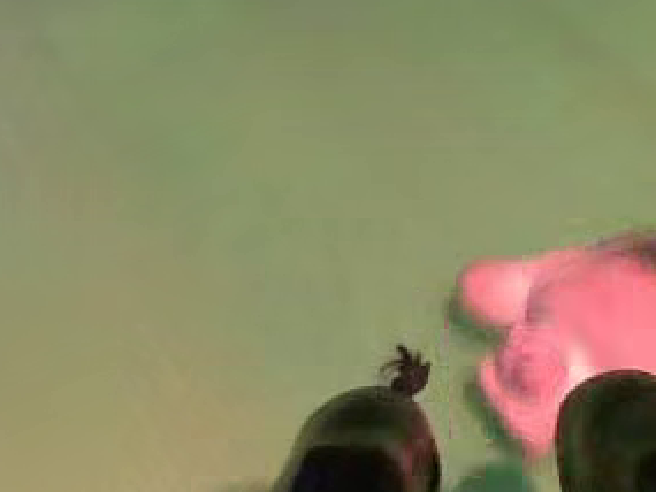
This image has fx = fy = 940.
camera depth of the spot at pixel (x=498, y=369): 15.9 centimetres
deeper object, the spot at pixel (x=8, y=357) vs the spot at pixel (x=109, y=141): The spot at pixel (x=109, y=141)
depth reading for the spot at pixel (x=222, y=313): 19.0 centimetres
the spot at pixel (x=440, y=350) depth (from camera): 17.8 centimetres
